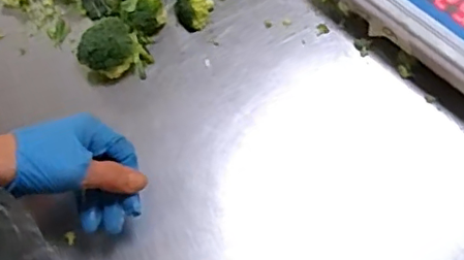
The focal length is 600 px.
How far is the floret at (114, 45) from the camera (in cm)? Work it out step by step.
Endpoints: (101, 18), (143, 76)
Actual span ≈ 7.2 cm
Span in pixels = √((143 - 101)² + (76 - 18)²) = 72 px
Distance from the camera = focal length · actual span / span in pixels = 600 · 7.2 / 72 = 60.0 cm
